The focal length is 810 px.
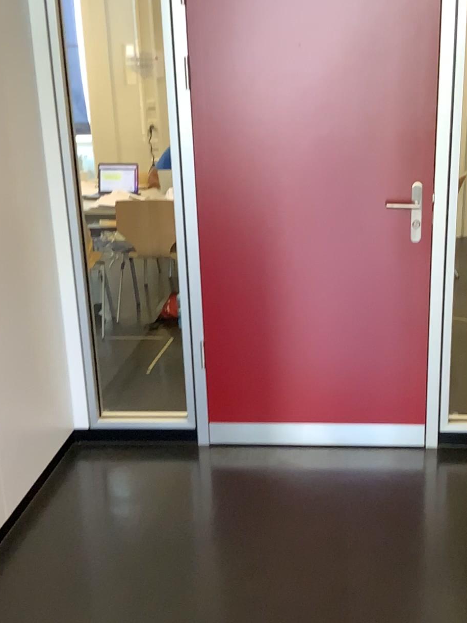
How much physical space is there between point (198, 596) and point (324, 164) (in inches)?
64.6

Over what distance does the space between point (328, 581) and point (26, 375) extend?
1330 millimetres

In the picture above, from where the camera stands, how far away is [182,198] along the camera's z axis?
327 cm

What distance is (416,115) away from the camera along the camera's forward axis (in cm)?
303

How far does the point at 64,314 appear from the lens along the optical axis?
3.46 m

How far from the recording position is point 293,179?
317cm

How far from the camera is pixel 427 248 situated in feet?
10.4

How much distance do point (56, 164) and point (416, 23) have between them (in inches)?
58.8

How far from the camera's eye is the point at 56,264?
11.0 ft

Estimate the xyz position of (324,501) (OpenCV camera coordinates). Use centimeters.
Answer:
(34, 72, 306)

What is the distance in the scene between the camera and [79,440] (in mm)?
3638

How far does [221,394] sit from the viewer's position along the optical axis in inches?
137

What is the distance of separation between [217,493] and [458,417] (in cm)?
120

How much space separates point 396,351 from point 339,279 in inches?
15.3

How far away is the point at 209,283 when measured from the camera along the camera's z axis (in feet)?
10.9

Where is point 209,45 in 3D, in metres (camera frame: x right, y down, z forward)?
(-0.09, -1.00, 3.07)

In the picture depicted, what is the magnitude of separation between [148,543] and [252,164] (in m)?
1.47

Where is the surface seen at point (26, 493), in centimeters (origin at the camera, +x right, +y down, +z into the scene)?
(-78, 68, 310)
